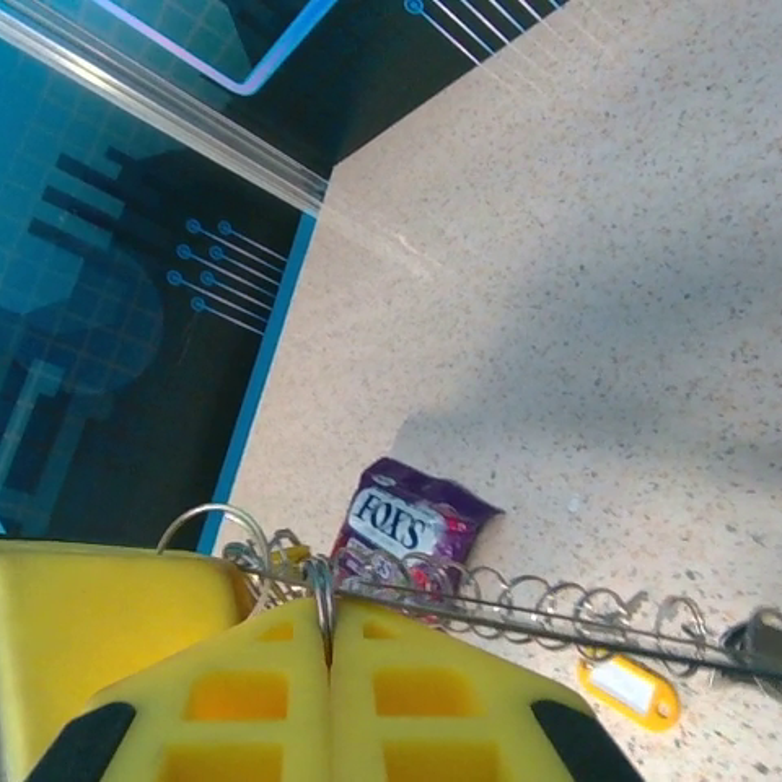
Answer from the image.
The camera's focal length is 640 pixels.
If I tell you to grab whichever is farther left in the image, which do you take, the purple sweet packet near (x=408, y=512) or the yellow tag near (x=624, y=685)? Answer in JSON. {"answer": "the purple sweet packet"}
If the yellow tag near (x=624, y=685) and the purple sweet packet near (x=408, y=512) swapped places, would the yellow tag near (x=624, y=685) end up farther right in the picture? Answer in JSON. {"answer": "no"}
